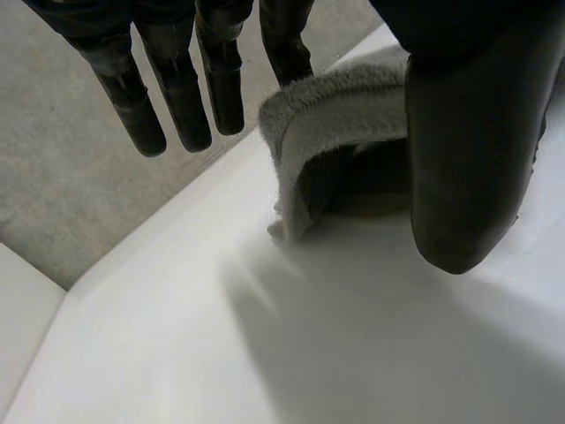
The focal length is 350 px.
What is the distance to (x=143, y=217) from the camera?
597 mm

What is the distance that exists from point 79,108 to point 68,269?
266mm

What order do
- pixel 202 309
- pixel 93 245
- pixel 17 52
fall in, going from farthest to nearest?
pixel 93 245, pixel 17 52, pixel 202 309

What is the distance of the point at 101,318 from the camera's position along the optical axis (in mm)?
353

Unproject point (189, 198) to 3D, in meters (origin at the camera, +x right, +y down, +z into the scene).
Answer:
(-0.141, -0.025, 0.518)

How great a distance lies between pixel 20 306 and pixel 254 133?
16.41 inches

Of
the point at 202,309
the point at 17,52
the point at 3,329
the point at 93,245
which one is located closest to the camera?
the point at 202,309

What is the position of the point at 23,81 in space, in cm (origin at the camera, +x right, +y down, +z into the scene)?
(-37.6, -19.3, 49.6)

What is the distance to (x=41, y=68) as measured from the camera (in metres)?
0.499

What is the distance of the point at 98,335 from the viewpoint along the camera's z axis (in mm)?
324

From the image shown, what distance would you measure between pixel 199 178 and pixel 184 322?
377 mm

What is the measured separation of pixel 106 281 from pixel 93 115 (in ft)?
0.874

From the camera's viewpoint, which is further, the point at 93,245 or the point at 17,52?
the point at 93,245

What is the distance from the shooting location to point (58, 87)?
51.2 centimetres

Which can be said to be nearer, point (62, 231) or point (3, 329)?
point (3, 329)

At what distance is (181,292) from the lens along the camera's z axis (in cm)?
27.7

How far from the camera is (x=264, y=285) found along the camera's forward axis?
211 mm

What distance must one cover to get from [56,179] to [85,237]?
0.102 metres

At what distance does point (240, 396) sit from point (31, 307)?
44.4 cm

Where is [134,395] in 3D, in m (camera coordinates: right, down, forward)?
(-0.093, 0.112, 0.214)

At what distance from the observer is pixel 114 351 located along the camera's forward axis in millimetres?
278

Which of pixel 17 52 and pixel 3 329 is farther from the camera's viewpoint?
pixel 17 52

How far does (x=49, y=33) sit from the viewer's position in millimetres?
493
